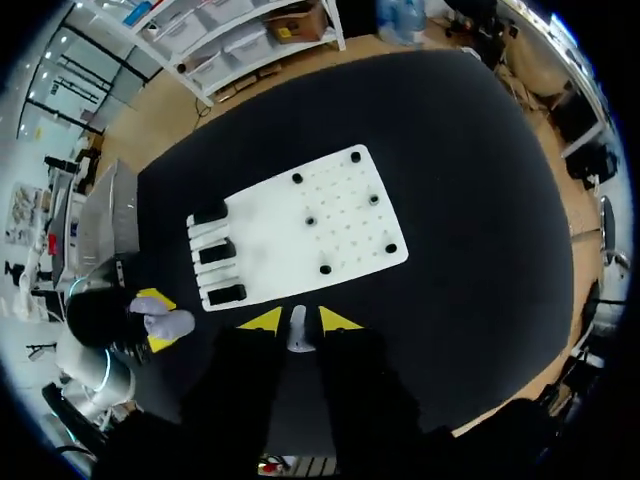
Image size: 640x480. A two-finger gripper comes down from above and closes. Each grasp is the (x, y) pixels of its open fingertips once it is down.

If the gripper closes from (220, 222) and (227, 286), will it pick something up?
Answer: No

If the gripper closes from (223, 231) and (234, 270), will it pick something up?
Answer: Yes

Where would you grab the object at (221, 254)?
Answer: [[220, 238], [226, 267]]

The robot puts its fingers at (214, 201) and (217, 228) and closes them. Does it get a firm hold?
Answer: Yes

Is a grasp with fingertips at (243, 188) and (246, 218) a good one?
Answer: No

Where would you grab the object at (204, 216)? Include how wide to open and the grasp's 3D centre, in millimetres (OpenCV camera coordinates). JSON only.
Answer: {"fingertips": [[213, 193], [219, 237]], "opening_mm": 69, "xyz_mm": [-134, -27, 288]}

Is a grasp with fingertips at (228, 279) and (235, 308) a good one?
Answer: Yes

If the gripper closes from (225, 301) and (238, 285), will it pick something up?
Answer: No

